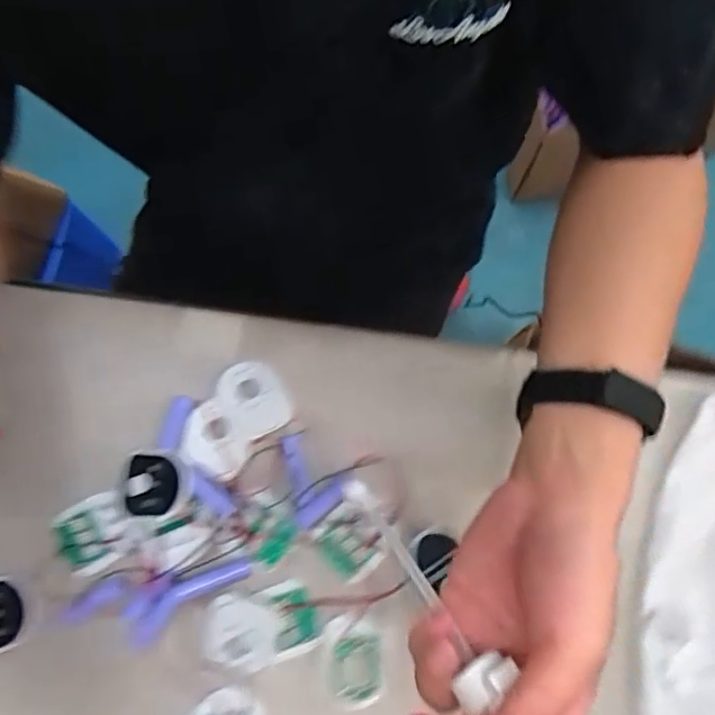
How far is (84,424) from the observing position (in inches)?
18.55

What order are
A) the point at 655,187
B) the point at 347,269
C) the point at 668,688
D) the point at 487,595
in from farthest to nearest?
the point at 347,269, the point at 668,688, the point at 655,187, the point at 487,595

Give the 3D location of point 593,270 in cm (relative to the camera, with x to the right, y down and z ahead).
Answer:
(13.5, -5.0, 36.9)

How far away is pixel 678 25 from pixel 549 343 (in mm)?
166

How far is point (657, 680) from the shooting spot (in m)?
0.426

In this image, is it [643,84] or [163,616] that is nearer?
[643,84]

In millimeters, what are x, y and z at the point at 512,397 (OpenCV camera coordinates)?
(114, 29, 475)

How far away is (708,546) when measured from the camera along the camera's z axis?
1.498 ft

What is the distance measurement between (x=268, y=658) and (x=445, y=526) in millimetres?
149

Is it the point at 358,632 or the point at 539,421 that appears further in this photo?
the point at 358,632

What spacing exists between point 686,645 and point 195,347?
40.1cm

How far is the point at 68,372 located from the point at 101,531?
11.8cm

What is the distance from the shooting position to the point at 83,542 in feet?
1.500

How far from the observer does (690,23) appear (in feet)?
0.997

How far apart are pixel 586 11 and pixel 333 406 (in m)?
0.296

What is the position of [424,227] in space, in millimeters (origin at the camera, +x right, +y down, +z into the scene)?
(56, -109, 543)

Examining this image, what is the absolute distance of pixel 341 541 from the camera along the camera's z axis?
0.453 metres

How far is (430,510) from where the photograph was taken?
1.494 feet

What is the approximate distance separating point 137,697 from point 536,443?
32.2 cm

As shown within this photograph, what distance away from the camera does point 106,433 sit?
0.474m

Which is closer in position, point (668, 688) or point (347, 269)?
point (668, 688)

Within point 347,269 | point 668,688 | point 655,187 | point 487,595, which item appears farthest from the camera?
point 347,269

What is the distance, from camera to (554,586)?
27.0 centimetres
